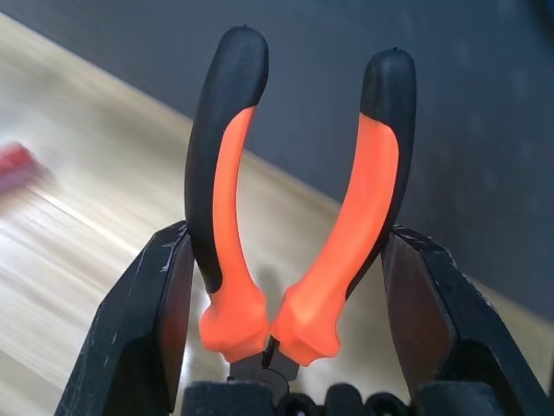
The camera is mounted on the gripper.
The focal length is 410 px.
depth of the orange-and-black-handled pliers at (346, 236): 4.7 inches
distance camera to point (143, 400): 3.2 inches
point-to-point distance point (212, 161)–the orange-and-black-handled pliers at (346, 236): 1.7 inches
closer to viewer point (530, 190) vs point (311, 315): Point (311, 315)
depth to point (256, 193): 11.1 inches
